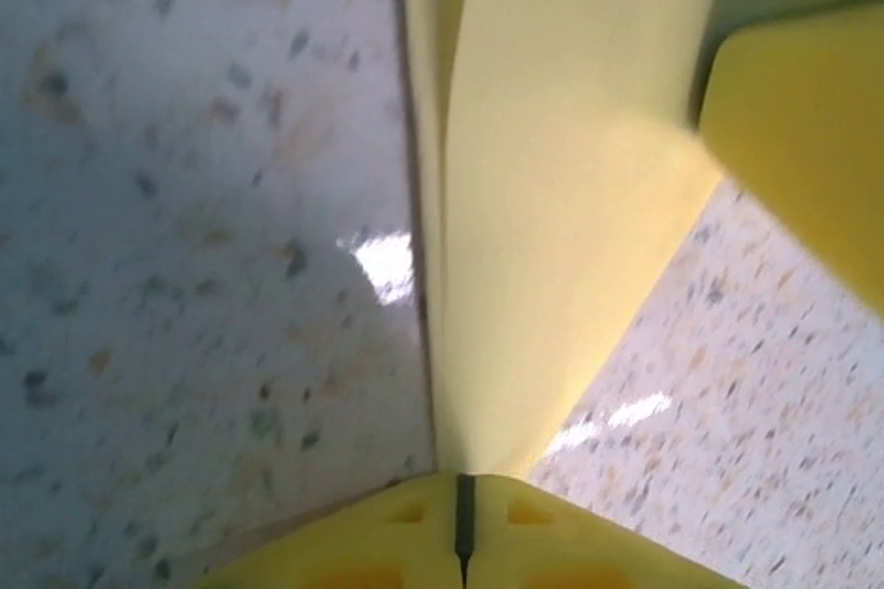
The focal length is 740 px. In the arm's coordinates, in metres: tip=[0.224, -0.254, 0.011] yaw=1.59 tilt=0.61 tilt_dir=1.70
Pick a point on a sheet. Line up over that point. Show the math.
Sheet: pixel (570, 78)
Going straight down, the gripper lands at: (454, 501)
Offset right in the image ≈ 0.015 m
Offset up in the image ≈ 0.054 m
Image right, in the arm's axes = (cos(yaw), sin(yaw)) = (cos(1.59), sin(1.59)) = (-0.019, 1.000)
Image up, in the arm's axes = (-sin(yaw), cos(yaw)) = (-1.000, -0.019)
Move = offset right * image right + offset up * image up = 0.015 * (-0.019, 1.000) + 0.054 * (-1.000, -0.019) = (-0.054, 0.014) m
New position = tip + move = (0.224, -0.254) + (-0.054, 0.014) = (0.170, -0.240) m
Distance to move = sqrt((-0.054)^2 + 0.014^2) = 0.056 m
Lined up before the move (within 0.02 m)? 0.056 >= 0.02, so no
